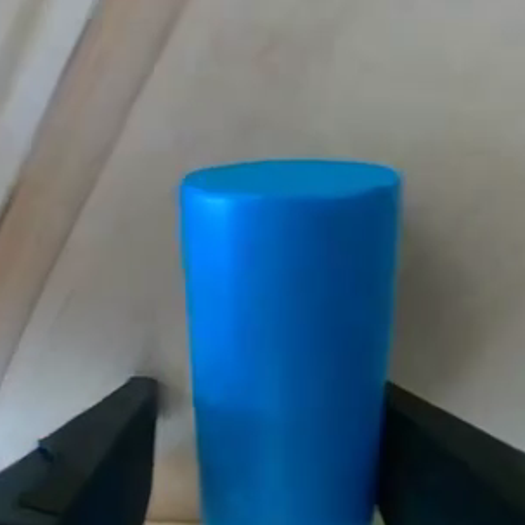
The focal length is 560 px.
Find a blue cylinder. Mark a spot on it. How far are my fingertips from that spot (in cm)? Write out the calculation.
Where the fingertips would meet: at (269, 406), depth ≈ 11.0 cm
Blue cylinder: at (291, 366), depth ≈ 7.6 cm
Forward = object depth − fingertip depth = 7.6 − 11.0 = -3.4 cm
Right of the fingertips ≈ 0.0 cm
Down from the fingertips ≈ -1.1 cm
Distance = √(forward² + right² + down²) = √((-3.4)² + 0.0² + (-1.1)²) = 3.6 cm
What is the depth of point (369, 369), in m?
0.08
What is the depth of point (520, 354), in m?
0.11
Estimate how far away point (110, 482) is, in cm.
7.1
